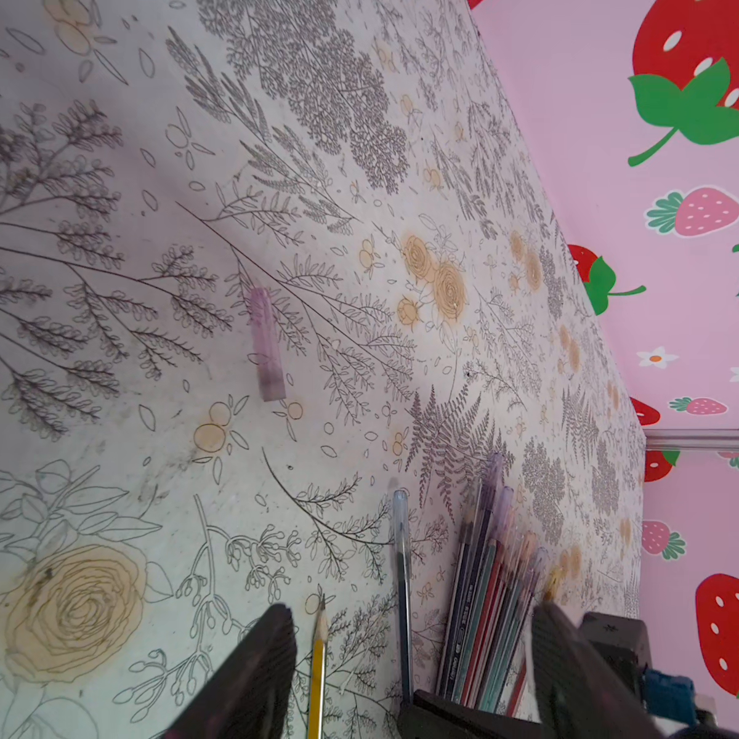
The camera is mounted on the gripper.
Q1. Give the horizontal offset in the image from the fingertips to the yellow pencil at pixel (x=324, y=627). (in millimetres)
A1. left by 45

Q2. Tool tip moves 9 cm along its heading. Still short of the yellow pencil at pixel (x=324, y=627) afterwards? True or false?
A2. false

